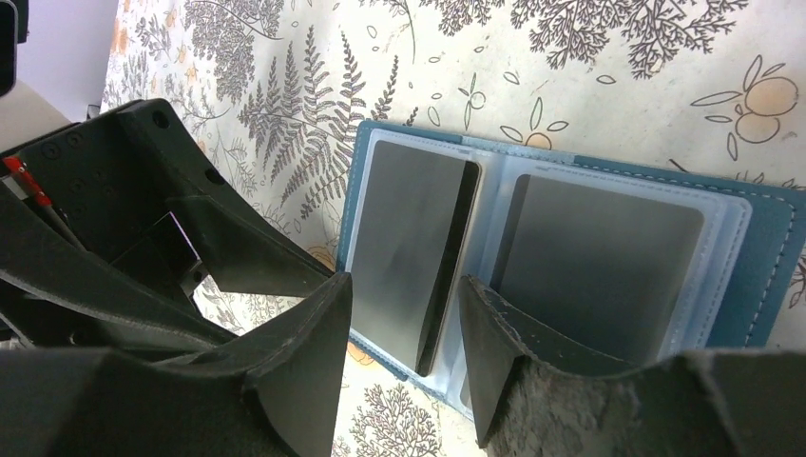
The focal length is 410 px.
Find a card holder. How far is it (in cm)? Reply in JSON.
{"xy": [600, 238], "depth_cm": 12.4}
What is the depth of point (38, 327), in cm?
14.2
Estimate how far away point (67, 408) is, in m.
0.03
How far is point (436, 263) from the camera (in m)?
0.17
